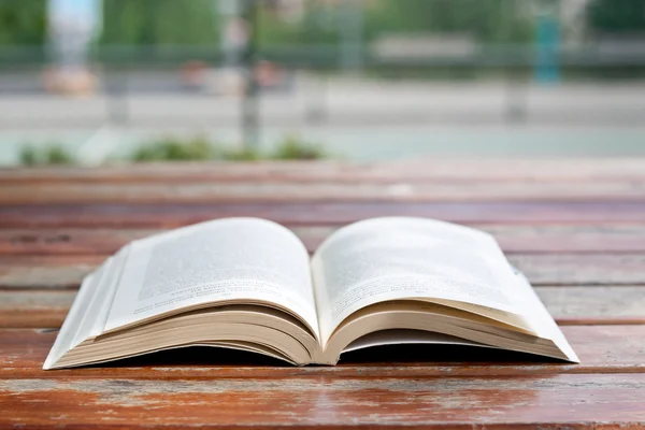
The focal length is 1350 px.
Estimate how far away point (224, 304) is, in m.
0.70
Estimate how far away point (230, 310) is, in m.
0.69
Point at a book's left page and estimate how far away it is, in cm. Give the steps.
Pixel: (194, 278)
Endpoints: (73, 304), (307, 255)
Size in pixels = √((307 − 73)² + (304 − 255)²) = 239 px
True size ≈ 13.2 cm
Distance = focal length × true size / size in pixels = 1350 × 13.2 / 239 = 74.6 cm
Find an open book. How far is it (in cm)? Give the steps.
Pixel: (305, 295)
Endpoints: (73, 303), (529, 290)
Size in pixels = √((529 − 73)² + (303 − 290)²) = 456 px
True size ≈ 24.3 cm
Distance = focal length × true size / size in pixels = 1350 × 24.3 / 456 = 71.9 cm
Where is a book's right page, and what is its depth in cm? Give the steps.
Pixel: (417, 271)
Endpoints: (312, 262), (529, 286)
Size in pixels = √((529 − 312)² + (286 − 262)²) = 218 px
True size ≈ 12.1 cm
Distance = focal length × true size / size in pixels = 1350 × 12.1 / 218 = 74.9 cm
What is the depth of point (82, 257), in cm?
90.4
